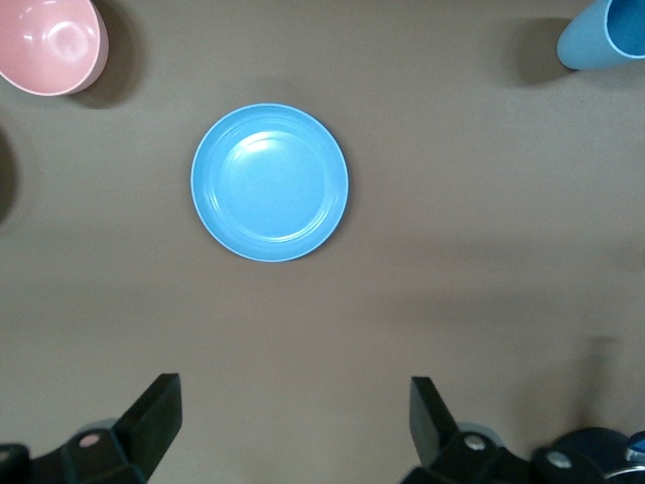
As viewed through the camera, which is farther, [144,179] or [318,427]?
[318,427]

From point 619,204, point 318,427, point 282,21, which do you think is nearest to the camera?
point 282,21

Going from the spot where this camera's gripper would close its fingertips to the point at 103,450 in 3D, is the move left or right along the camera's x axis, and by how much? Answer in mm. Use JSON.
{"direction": "left", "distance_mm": 48}

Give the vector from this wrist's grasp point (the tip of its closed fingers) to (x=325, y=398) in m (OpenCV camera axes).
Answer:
(0.011, 0.173, 0.419)

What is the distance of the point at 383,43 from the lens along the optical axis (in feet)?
1.56

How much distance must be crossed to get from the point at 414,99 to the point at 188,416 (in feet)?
1.84

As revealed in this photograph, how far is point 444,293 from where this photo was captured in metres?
0.54

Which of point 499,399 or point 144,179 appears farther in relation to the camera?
point 499,399

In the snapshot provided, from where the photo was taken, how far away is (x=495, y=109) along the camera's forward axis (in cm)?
49.0

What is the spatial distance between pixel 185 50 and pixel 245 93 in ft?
0.29

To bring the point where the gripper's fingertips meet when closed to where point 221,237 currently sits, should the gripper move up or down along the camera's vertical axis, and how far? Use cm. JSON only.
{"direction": "up", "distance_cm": 6.8}

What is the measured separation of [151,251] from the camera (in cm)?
53.8

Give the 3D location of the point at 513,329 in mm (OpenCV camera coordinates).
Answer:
(269, 122, 553)

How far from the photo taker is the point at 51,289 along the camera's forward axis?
553 millimetres

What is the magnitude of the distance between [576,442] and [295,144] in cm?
58.8

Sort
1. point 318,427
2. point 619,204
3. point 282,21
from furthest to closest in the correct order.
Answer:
point 318,427, point 619,204, point 282,21

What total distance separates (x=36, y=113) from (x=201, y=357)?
394 mm

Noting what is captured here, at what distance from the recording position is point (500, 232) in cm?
52.4

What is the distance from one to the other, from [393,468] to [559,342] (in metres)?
0.32

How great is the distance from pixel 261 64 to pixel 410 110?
0.642ft

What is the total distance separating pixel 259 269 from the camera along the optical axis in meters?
0.54

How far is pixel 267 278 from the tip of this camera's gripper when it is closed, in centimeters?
38.6

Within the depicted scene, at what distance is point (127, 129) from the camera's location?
1.653ft

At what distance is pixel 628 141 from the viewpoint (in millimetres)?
496

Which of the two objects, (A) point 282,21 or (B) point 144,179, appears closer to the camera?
(A) point 282,21

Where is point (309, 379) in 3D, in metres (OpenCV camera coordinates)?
(-0.022, 0.201, 0.576)

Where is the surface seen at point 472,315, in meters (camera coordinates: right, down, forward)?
(0.208, 0.101, 0.550)
